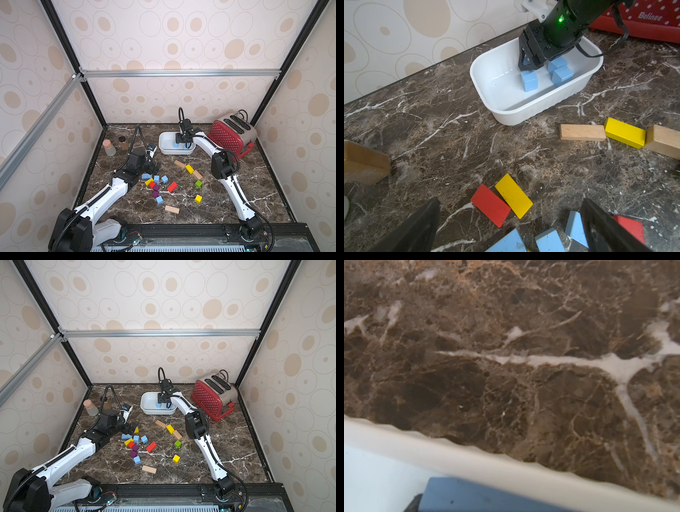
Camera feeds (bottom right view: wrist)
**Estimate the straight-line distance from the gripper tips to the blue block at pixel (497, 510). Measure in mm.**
approximately 22 mm

